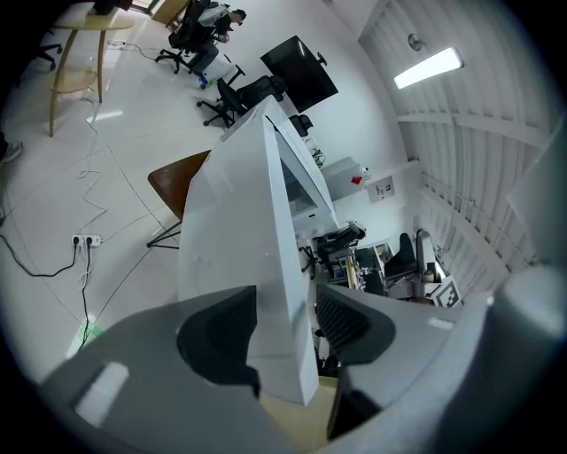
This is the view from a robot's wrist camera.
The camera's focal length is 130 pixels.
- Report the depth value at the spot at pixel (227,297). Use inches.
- 2.4 inches or so.
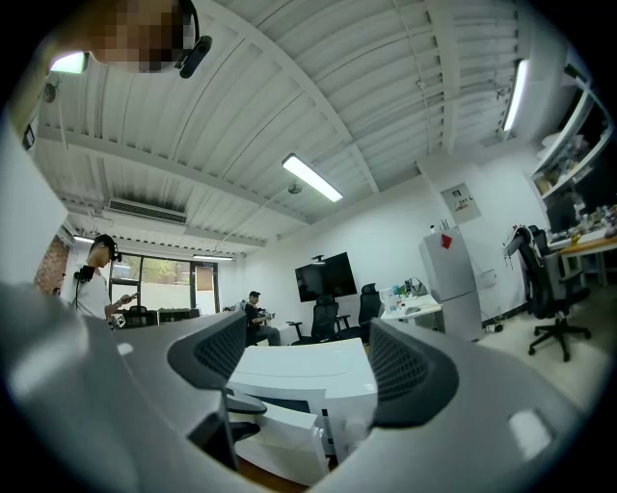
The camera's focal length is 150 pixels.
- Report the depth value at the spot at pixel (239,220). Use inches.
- 133.5 inches or so.
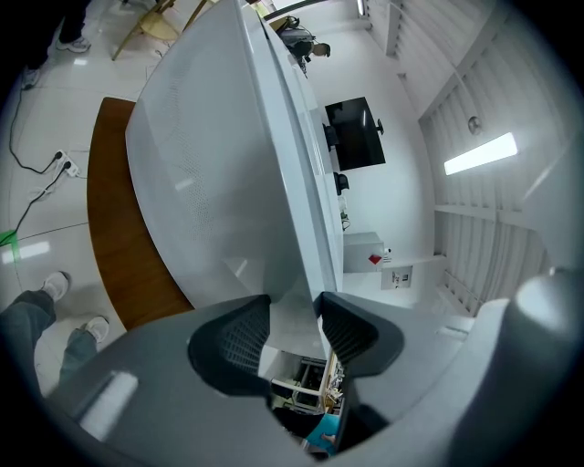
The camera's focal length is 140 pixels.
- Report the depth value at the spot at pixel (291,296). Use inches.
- 3.3 inches or so.
